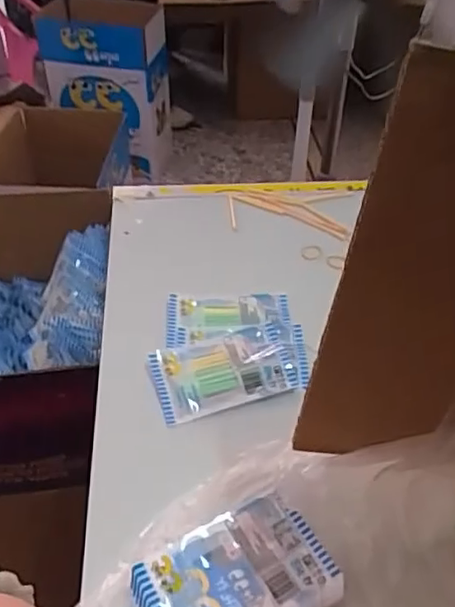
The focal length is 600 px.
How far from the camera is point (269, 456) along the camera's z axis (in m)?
0.378

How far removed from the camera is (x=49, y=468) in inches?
24.24

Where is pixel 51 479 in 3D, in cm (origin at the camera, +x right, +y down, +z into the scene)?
(-18.7, 18.8, 63.6)

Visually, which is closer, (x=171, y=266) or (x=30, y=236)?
(x=171, y=266)

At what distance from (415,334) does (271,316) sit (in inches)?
8.11

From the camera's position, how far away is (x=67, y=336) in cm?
56.7

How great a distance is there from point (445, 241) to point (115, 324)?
1.500ft

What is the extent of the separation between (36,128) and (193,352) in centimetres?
97.8

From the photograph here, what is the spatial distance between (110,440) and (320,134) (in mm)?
1146

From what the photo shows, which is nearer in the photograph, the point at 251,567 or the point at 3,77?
the point at 251,567

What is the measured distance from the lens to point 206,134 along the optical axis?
2195 mm

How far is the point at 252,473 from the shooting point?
1.241 ft

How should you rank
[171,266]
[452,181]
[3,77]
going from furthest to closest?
[3,77] → [171,266] → [452,181]

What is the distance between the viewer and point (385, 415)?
0.346 meters

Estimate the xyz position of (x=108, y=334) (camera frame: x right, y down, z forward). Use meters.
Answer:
(-0.134, 0.035, 0.675)

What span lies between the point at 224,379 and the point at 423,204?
0.235m

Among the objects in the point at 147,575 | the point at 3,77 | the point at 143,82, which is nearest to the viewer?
the point at 147,575

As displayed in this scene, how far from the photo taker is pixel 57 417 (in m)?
0.548

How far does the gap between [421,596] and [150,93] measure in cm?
173.8

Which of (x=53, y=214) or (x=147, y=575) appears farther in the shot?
(x=53, y=214)

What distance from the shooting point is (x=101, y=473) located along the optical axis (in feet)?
2.321

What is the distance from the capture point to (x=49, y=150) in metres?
1.298

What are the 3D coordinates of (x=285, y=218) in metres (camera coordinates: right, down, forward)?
(0.062, -0.090, 0.637)
